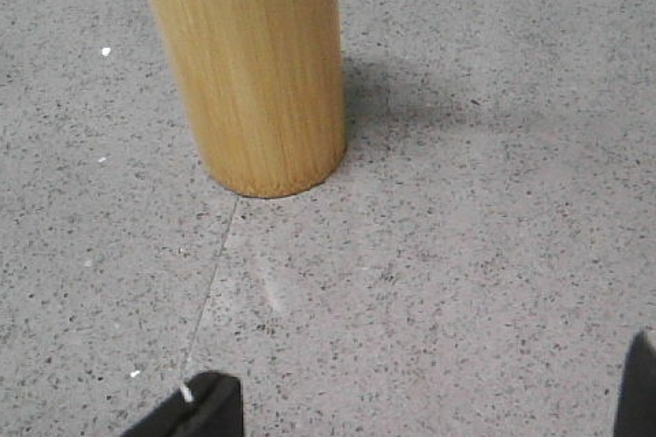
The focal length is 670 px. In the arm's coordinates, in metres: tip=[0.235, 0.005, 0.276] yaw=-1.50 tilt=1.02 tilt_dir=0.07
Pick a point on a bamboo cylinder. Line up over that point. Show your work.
Bamboo cylinder: at (246, 19)
Where the gripper would land: below the image
Error right in the image ≈ -0.069 m
Error up in the image ≈ 0.184 m
Image right, in the arm's axes = (cos(yaw), sin(yaw)) = (cos(-1.50), sin(-1.50)) = (0.071, -0.997)
Image up, in the arm's axes = (-sin(yaw), cos(yaw)) = (0.997, 0.071)
Move = error right · image right + error up · image up = -0.069 · (0.071, -0.997) + 0.184 · (0.997, 0.071) = (0.179, 0.082) m
New position = tip + move = (0.235, 0.005) + (0.179, 0.082) = (0.414, 0.087) m
Distance to move = √(0.179² + 0.082²) = 0.197 m
Lined up before the move (within 0.02 m)? 0.197 ≥ 0.02, so no
